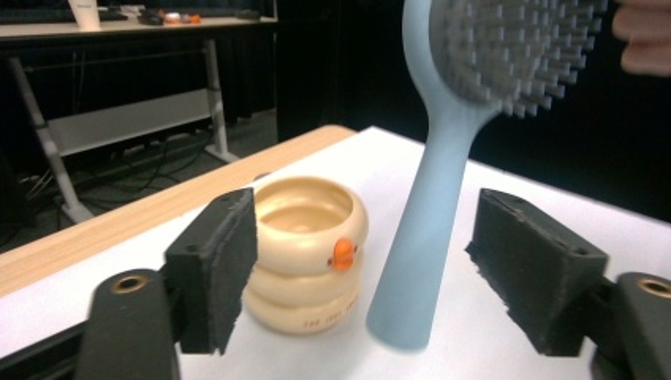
3D distance between the cream ringed cup located at column 306, row 254 and pixel column 492, row 252: 15 cm
pixel column 200, row 72 to pixel column 454, row 29 straight line: 186 cm
camera depth of the cream ringed cup located at column 306, row 254: 23 cm
